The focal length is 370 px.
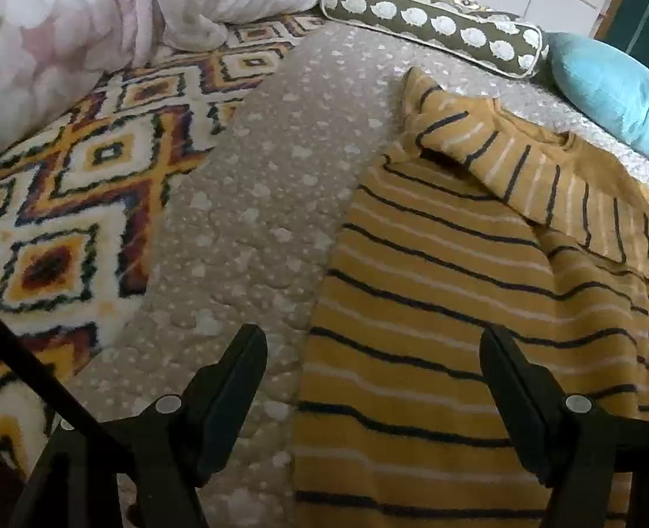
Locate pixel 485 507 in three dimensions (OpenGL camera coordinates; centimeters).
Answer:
(7.4, -12.4, -13.9)

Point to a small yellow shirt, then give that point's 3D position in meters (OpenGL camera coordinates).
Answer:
(437, 311), at (0.070, -0.030, -0.219)

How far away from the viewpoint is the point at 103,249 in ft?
0.726

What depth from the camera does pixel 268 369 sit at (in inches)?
7.27

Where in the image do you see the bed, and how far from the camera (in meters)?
(259,169), 0.281 meters

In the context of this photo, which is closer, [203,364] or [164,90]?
[203,364]

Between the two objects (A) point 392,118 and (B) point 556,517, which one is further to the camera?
(A) point 392,118

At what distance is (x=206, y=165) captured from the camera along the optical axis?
0.912ft

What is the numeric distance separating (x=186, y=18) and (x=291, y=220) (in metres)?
0.302

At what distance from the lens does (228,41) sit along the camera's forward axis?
470 mm

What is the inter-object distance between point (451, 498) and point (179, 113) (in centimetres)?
37.4

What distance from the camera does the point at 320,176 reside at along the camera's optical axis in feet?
0.948

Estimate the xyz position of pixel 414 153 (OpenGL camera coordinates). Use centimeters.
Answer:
(8.1, 10.0, -31.2)

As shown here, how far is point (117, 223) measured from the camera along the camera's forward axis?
236 mm

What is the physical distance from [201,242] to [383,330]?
0.129m

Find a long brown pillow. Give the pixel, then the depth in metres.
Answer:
(437, 15), 0.487 metres

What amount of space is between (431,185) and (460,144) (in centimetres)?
6.4

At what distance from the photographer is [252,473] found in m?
0.146

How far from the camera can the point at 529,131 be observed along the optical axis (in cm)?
40.8

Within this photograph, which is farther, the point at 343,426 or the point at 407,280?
the point at 407,280
